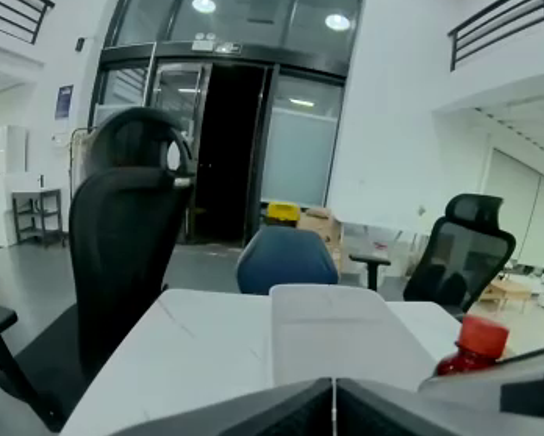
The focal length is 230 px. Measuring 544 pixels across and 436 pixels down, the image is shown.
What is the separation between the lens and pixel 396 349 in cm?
22.7

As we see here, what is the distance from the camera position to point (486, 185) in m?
2.806

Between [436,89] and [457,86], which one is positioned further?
[436,89]

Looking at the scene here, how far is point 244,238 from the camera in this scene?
129.74 inches

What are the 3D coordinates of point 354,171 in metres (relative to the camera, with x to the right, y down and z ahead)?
(1.002, -0.618, 2.871)

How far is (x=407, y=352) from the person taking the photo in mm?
219

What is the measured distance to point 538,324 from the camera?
1.854 metres

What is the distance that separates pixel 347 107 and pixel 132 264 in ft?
9.650

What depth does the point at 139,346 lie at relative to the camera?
0.328 m

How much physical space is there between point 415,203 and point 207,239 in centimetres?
292.2

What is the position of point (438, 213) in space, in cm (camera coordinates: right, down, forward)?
(231.9, -15.2, 282.6)

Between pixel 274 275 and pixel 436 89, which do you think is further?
pixel 436 89

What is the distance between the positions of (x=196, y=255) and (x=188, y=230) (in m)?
0.438

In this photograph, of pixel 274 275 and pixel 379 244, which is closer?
pixel 274 275

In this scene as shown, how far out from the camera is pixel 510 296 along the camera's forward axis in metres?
2.143

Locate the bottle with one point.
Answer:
[472,343]

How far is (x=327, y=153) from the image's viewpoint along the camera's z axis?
311.7 centimetres

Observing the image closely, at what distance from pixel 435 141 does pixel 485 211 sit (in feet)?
8.291
